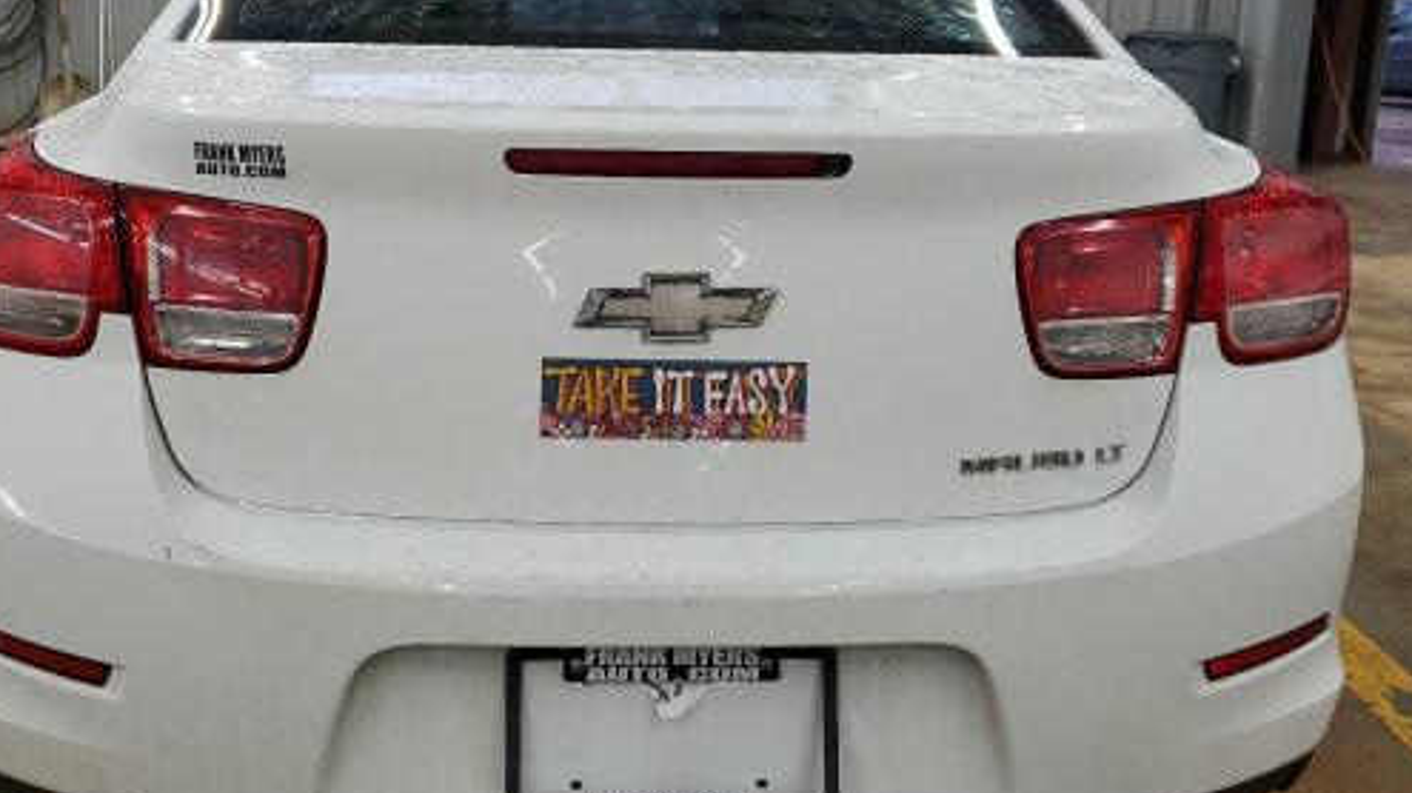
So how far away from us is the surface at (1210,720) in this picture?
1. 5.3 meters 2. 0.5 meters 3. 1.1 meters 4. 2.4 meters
4
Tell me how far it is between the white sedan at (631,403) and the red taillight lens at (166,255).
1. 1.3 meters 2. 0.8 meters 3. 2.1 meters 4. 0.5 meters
4
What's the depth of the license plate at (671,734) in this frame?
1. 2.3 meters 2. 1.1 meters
1
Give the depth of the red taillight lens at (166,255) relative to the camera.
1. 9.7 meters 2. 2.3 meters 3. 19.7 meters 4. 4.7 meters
2
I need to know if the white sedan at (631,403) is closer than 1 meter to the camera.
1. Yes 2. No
2
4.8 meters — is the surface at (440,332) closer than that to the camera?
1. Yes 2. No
1
